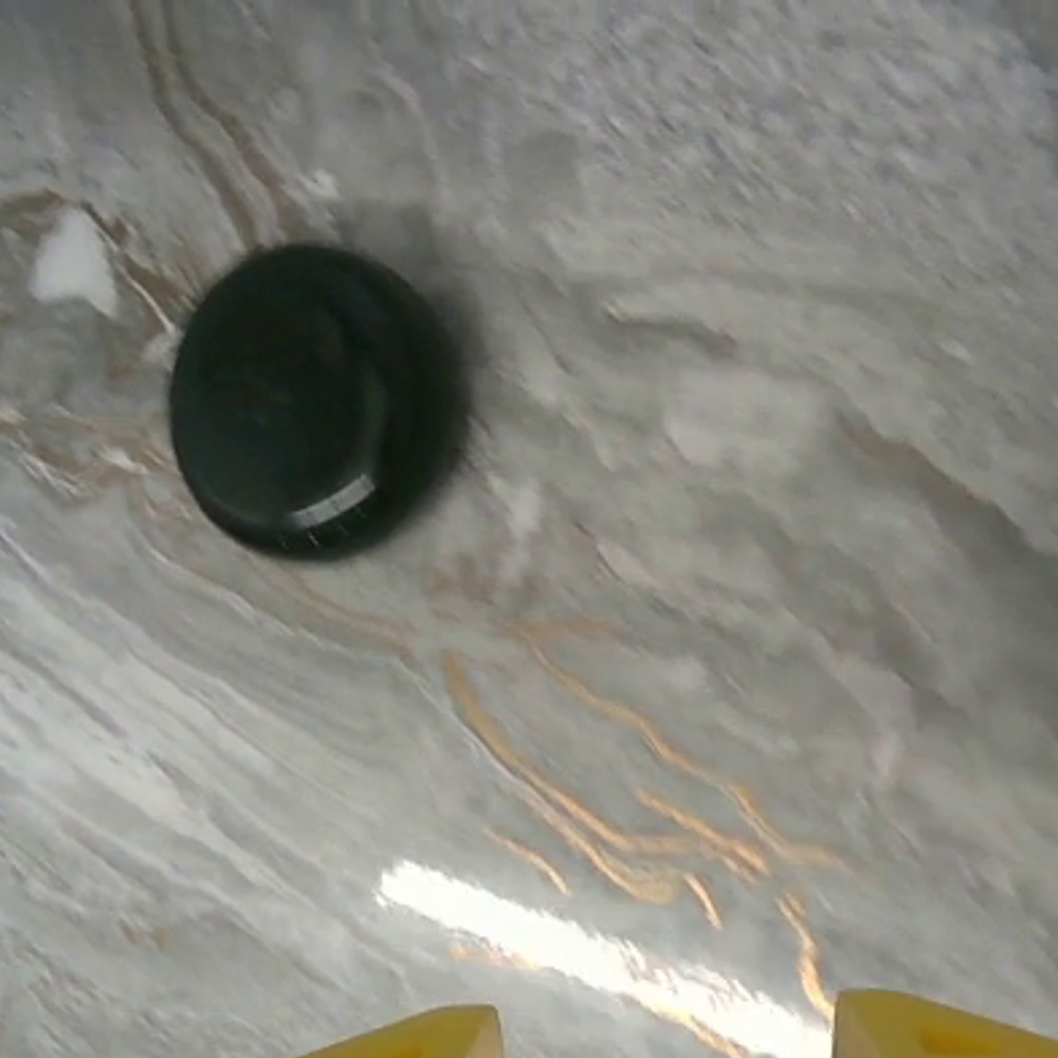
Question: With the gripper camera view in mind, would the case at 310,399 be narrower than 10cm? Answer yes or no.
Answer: yes

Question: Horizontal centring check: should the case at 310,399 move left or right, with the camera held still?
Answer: right

